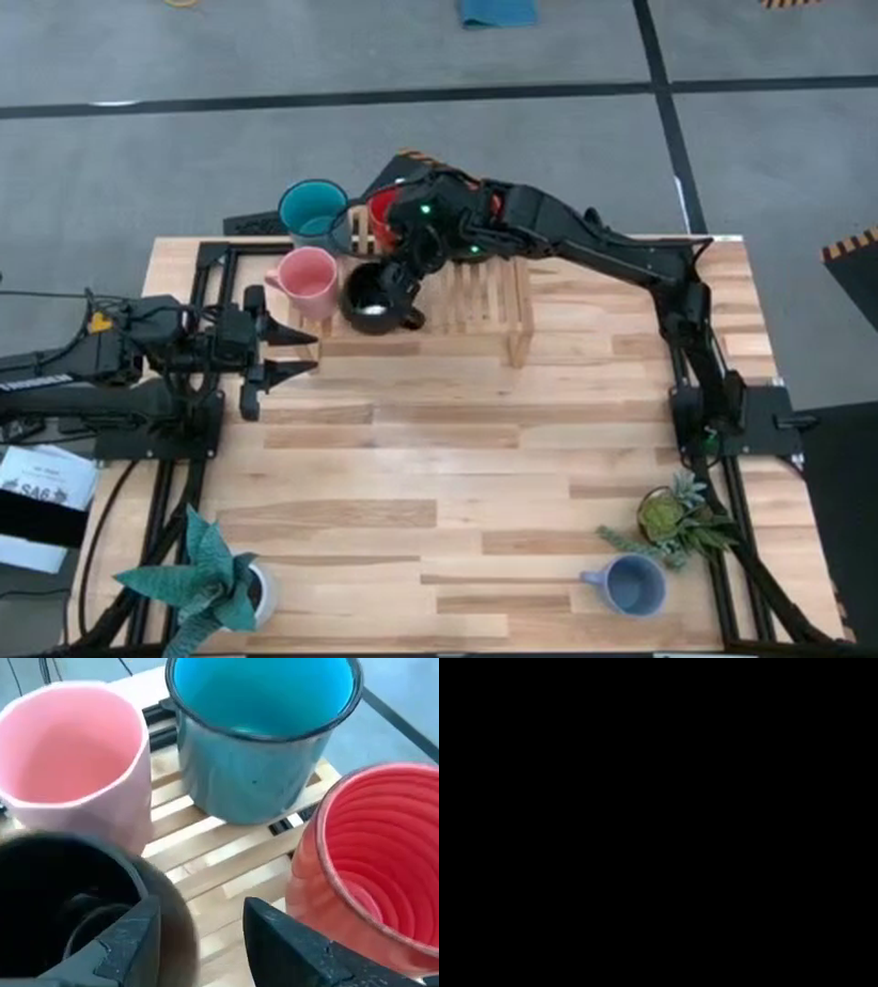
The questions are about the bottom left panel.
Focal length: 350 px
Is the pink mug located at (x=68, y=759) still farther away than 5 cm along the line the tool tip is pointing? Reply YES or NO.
YES

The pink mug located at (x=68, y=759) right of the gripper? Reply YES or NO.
NO

